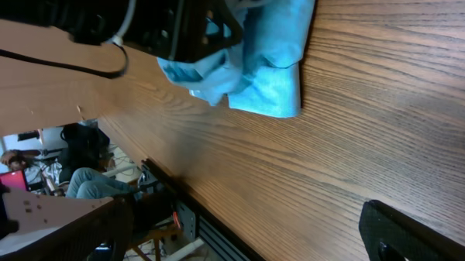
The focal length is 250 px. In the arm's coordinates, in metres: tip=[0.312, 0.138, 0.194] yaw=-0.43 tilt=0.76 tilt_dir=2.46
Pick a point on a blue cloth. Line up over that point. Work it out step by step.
Blue cloth: pixel (250, 72)
Going straight down, the gripper lands at: (389, 118)
Error right in the picture ~ -0.153 m
Error up in the picture ~ 0.038 m
Picture right, in the arm's axes = (cos(yaw), sin(yaw)) = (cos(-0.43), sin(-0.43)) = (0.909, -0.417)
Picture up, in the arm's axes = (-sin(yaw), cos(yaw)) = (0.417, 0.909)
Move = error right * picture right + error up * picture up = -0.153 * (0.909, -0.417) + 0.038 * (0.417, 0.909) = (-0.123, 0.098) m
New position = tip + move = (0.312, 0.138) + (-0.123, 0.098) = (0.189, 0.236) m
Length of the move = sqrt((-0.123)**2 + 0.098**2) = 0.157 m
Lined up already (within 0.02 m)? 0.157 >= 0.02, so no
